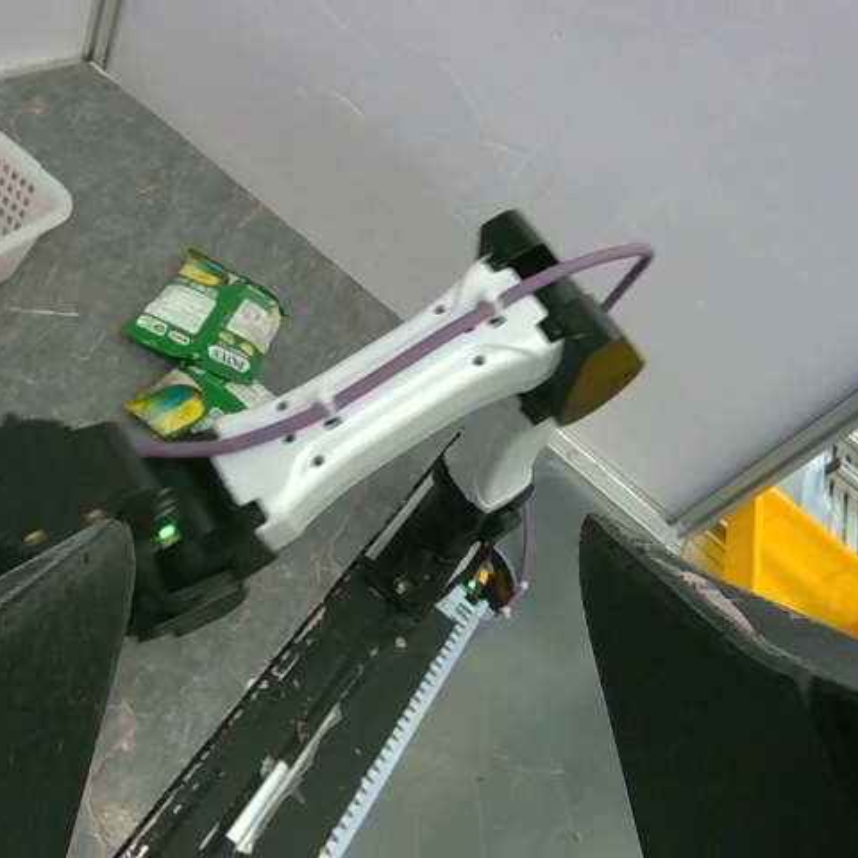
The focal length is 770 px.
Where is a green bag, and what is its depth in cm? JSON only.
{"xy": [210, 320], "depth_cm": 80.3}
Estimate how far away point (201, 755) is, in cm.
57.7
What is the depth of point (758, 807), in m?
0.082
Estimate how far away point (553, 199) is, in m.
0.870
